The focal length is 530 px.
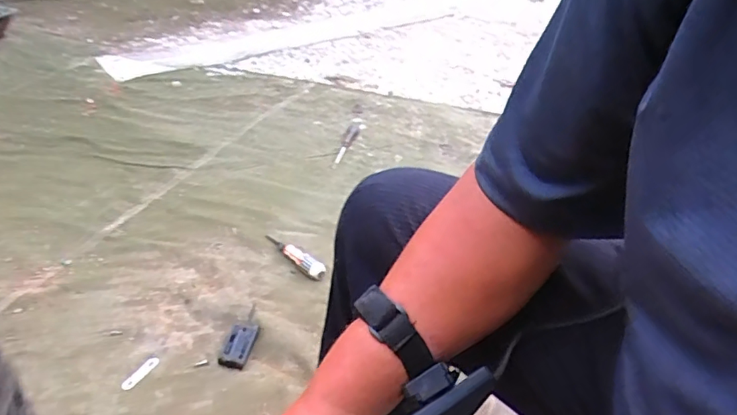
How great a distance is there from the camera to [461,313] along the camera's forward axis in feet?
1.194

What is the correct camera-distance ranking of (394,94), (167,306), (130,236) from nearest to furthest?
(167,306) → (130,236) → (394,94)

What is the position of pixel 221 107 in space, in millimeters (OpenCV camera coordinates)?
(-465, -317, 1677)

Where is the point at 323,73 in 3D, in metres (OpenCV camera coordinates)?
(-0.166, -0.495, 1.972)

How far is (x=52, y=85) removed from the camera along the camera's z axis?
5.867 feet

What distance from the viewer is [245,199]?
4.188 ft

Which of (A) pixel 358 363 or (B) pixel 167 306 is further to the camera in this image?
(B) pixel 167 306

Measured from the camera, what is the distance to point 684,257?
0.220m

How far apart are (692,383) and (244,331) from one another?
788 mm

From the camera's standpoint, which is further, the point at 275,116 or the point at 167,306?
the point at 275,116

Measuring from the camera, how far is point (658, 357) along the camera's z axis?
0.793 ft

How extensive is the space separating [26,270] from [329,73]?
125.3 centimetres

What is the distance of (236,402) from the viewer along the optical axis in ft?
2.744

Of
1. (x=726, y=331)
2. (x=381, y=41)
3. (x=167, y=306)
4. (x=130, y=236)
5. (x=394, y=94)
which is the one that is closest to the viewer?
(x=726, y=331)

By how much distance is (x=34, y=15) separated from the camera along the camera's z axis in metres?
1.931

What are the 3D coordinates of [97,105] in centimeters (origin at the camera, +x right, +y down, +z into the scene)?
(-83.6, -31.5, 163.8)

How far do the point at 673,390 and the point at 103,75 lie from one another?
2.058 meters

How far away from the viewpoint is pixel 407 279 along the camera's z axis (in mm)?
372

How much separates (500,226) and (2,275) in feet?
3.452

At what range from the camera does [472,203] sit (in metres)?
0.377

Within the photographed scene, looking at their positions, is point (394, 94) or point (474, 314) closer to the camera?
point (474, 314)

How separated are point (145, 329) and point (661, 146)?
931mm

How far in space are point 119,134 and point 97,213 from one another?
40.6 centimetres
